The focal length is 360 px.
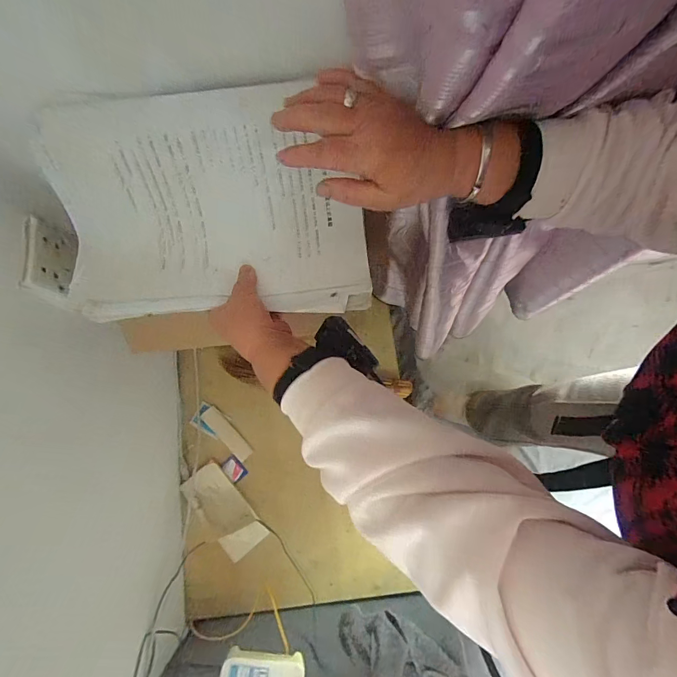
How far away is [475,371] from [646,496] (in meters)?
0.705

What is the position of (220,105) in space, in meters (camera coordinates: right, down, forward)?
(-0.107, -0.210, 0.326)

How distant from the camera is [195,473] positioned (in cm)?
63.7

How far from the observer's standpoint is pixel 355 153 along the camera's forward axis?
0.257 meters

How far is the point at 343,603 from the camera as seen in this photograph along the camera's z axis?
0.593 m

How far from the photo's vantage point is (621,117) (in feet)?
0.866

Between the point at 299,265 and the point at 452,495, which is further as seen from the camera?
the point at 299,265

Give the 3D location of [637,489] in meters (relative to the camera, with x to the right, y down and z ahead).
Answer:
(0.176, 0.089, 0.213)

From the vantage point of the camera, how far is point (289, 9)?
0.884ft

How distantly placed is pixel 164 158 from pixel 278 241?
0.427ft

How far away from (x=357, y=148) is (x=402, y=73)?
8.1cm

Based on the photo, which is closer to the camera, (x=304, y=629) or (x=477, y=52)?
(x=477, y=52)

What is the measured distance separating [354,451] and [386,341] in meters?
0.460

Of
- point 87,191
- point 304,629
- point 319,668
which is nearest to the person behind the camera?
point 87,191

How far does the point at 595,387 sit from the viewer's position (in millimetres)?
546

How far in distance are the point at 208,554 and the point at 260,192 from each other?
576 mm

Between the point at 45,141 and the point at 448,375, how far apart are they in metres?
0.815

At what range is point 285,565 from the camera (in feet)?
1.966

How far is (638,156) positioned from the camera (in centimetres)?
26.3

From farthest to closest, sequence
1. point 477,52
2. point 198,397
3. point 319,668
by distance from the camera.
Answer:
1. point 198,397
2. point 319,668
3. point 477,52

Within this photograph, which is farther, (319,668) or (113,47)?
(319,668)

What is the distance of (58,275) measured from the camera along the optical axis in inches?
15.94

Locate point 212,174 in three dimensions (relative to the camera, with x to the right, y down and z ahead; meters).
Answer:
(-0.125, -0.163, 0.361)
